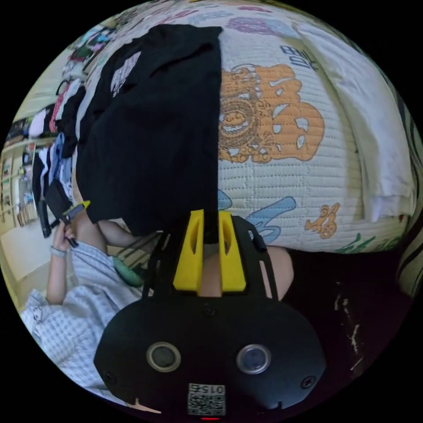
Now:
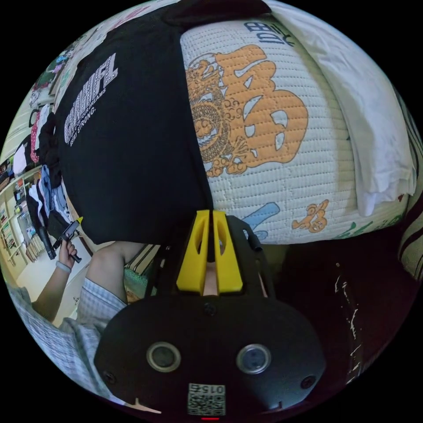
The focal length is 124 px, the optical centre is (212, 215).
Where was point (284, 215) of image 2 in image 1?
[299, 212]
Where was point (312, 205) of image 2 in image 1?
[325, 206]
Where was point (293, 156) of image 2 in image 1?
[311, 157]
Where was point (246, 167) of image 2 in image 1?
[270, 158]
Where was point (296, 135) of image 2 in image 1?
[314, 140]
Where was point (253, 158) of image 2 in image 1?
[277, 152]
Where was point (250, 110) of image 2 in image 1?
[278, 113]
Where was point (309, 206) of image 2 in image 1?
[322, 207]
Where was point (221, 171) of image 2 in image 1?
[246, 158]
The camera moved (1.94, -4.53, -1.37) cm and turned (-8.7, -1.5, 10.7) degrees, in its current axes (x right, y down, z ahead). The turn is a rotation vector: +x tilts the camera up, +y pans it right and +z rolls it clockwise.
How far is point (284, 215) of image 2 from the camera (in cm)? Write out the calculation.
Same point in image 1: (299, 212)
Lens distortion: too large to triangulate
Depth: about 14.6 cm
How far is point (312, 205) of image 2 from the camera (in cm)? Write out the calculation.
Same point in image 1: (325, 206)
Lens distortion: too large to triangulate
Depth: about 13.0 cm
